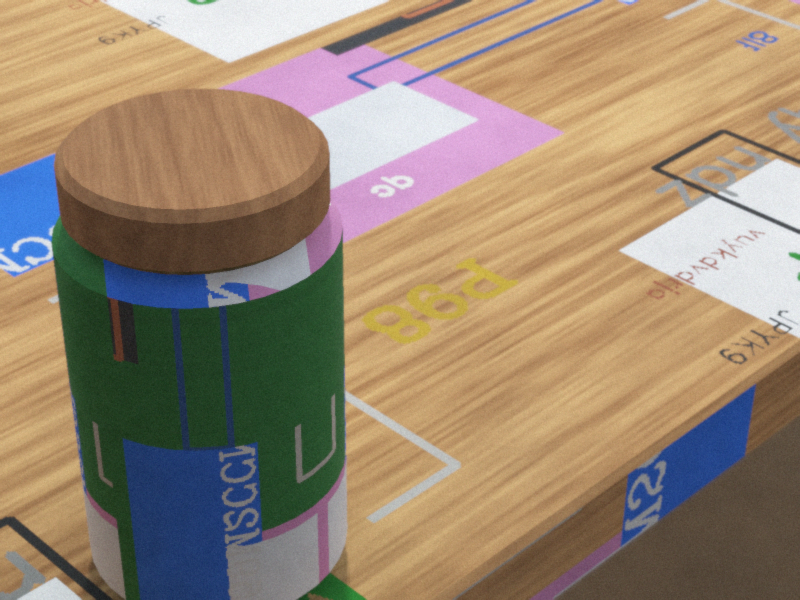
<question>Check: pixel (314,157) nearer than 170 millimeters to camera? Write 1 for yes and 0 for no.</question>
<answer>0</answer>
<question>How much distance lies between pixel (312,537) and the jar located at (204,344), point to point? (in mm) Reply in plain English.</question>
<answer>The distance of pixel (312,537) from the jar located at (204,344) is about 65 millimeters.</answer>
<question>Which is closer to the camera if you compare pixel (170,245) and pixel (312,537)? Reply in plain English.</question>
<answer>In this photo, of pixel (170,245) and pixel (312,537), the one closer to the camera is pixel (170,245).</answer>
